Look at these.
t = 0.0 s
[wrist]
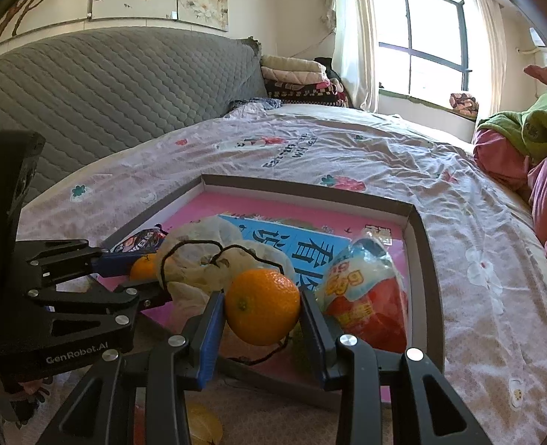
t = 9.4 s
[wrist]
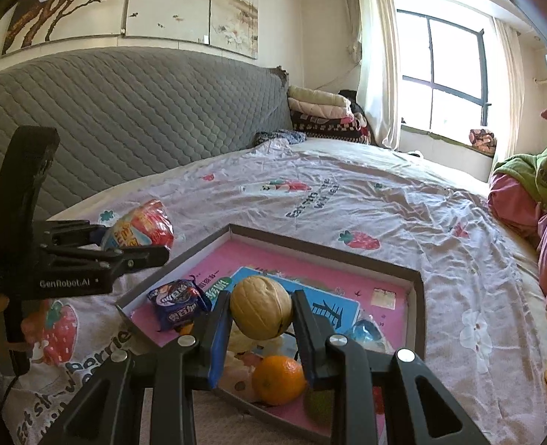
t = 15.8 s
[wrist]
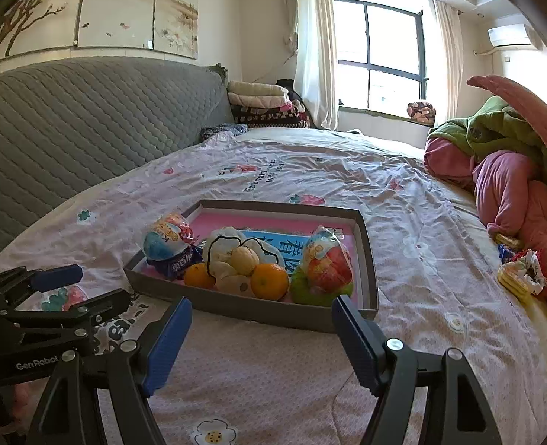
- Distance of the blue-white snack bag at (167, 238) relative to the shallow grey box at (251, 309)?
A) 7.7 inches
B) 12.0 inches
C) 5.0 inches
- C
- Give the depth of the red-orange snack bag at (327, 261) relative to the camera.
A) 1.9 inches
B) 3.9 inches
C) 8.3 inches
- C
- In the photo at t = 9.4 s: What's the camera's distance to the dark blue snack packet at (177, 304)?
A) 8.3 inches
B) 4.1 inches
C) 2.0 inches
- A
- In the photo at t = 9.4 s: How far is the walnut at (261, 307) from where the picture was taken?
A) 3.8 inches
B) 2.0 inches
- A
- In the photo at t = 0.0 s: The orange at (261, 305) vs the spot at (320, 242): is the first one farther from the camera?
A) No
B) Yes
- A
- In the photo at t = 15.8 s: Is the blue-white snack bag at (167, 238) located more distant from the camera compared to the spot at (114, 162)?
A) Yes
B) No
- B
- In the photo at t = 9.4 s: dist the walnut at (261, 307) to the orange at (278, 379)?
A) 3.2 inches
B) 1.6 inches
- A
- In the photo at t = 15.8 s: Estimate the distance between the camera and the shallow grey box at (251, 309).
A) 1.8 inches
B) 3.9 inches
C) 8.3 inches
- C
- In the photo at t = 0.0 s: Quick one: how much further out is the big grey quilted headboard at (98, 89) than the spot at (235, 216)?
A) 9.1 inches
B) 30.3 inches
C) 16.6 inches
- A
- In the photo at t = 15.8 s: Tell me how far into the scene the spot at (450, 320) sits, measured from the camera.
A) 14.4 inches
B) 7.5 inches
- B
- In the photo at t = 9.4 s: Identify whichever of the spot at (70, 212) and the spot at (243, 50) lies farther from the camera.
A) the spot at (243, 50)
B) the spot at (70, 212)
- A
